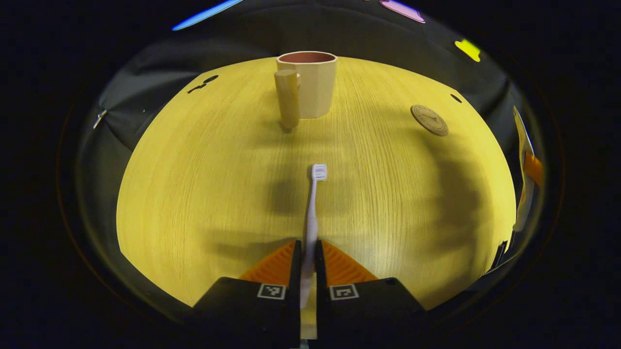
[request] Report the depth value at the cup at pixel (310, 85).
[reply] Around 15.2 cm.
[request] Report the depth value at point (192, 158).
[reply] Around 18.0 cm.
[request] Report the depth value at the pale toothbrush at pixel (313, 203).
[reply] Around 15.2 cm.
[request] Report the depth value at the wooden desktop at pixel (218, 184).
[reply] Around 16.4 cm.
